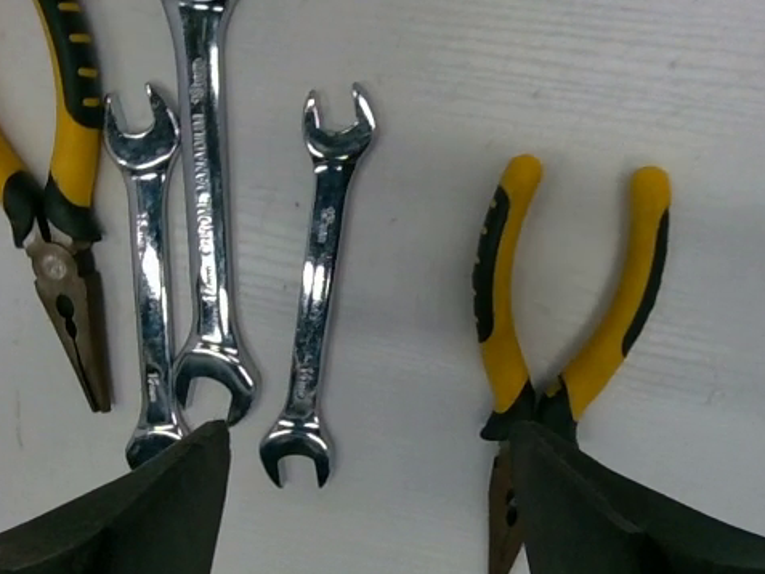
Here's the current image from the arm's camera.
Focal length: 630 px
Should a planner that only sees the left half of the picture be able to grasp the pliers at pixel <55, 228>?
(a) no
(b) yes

(b) yes

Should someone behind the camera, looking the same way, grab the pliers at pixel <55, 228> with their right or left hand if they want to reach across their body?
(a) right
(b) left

(a) right

